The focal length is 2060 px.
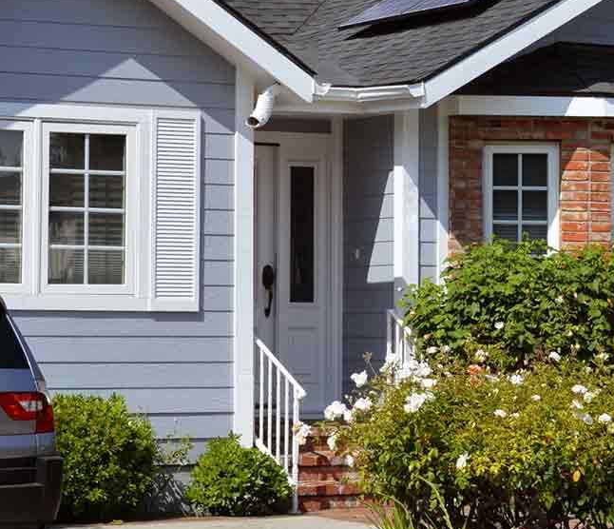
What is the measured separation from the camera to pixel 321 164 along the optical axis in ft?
59.1

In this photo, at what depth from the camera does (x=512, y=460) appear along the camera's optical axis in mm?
10680

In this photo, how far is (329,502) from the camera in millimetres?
16102

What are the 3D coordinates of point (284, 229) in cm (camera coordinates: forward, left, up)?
(1792, 20, 30)

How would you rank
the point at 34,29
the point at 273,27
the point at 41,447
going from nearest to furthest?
the point at 41,447 → the point at 34,29 → the point at 273,27

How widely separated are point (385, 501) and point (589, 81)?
6.71m

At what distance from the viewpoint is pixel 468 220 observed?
1738cm

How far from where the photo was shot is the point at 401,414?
36.4ft

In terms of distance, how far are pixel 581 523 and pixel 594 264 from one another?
4.91 meters

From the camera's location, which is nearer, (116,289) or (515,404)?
(515,404)

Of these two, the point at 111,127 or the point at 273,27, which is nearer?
the point at 111,127

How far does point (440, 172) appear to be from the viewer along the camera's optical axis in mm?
17290

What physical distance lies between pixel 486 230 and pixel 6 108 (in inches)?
177

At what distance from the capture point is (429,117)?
17.2 meters

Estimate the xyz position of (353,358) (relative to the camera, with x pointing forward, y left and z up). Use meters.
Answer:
(17.75, -0.39, -0.80)

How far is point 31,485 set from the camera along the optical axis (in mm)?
10511

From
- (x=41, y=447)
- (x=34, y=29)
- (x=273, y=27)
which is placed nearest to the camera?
(x=41, y=447)

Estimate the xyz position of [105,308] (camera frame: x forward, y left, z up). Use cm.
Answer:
(1550, 153, -33)

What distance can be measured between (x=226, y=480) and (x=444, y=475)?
183 inches

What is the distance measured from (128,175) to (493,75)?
11.7ft

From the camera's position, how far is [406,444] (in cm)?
1109

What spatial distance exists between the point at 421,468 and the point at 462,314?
508 centimetres

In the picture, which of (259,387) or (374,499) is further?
(259,387)
